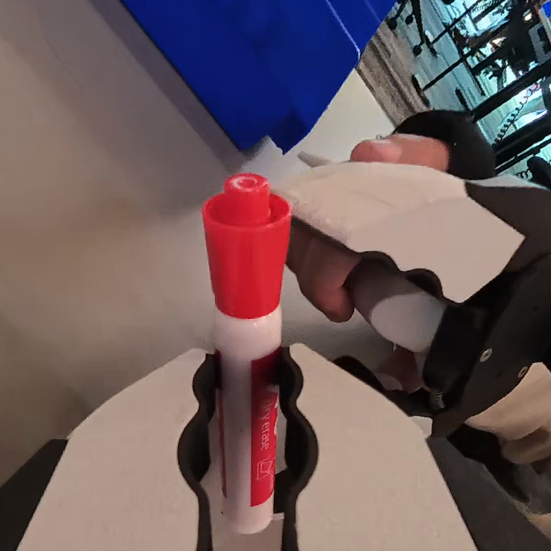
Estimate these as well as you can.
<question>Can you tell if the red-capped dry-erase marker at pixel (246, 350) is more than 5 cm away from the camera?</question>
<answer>Yes.</answer>
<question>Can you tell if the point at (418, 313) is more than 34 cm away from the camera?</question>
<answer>No.</answer>
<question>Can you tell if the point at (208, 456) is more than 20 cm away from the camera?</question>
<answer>No.</answer>
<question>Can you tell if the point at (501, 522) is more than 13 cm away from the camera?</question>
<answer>No.</answer>
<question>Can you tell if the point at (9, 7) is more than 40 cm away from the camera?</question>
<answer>No.</answer>
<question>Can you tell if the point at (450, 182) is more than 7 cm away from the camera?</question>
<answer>Yes.</answer>
